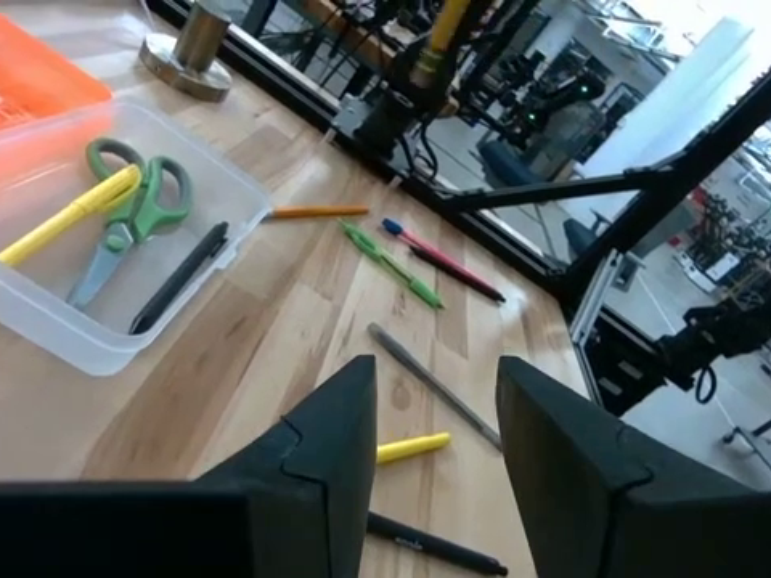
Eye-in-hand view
### Suppose you trimmed away the right half of the picture. Would most of the supply box seen at (74, 328) remain?
Options: no | yes
yes

### To keep the yellow marker seen at (61, 220) in view, which half of the photo should you cover, the left or right?
Options: right | left
right

